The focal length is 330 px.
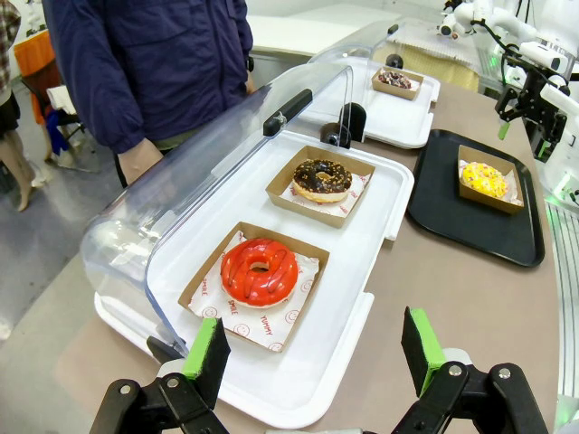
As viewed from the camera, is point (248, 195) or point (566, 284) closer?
point (248, 195)

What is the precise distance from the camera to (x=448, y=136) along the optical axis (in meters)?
0.671

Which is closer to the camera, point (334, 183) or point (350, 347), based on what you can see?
point (350, 347)

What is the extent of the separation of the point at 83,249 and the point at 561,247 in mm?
975

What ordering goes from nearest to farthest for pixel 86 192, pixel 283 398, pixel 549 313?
1. pixel 283 398
2. pixel 549 313
3. pixel 86 192

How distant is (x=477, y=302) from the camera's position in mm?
385

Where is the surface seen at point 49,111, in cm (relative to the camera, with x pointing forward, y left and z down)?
(179.6, 170.8, -78.5)

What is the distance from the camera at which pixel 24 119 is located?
2.846 metres

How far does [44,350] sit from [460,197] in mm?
1728

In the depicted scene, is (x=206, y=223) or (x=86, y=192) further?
(x=86, y=192)

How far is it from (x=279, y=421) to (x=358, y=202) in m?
0.337

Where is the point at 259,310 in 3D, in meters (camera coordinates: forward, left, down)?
(0.375, 0.035, 0.104)

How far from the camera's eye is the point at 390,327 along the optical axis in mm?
366

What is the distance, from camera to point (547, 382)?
0.955 ft

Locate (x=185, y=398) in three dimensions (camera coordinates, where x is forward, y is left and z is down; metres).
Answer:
(0.083, 0.031, 0.052)

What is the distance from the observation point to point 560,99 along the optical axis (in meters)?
0.354

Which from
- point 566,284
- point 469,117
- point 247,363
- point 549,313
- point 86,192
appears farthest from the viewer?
point 86,192

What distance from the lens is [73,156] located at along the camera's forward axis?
2109 millimetres

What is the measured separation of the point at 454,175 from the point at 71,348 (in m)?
0.693

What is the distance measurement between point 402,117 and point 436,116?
0.117m

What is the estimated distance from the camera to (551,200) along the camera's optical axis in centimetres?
75.4

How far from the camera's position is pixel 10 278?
4.687 ft

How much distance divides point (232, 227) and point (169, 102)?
31.7cm
